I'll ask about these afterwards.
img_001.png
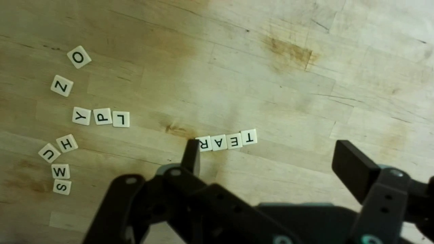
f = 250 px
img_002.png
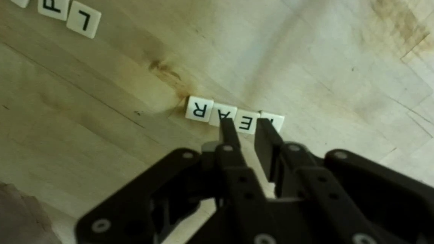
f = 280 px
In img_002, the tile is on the left.
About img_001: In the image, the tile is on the left.
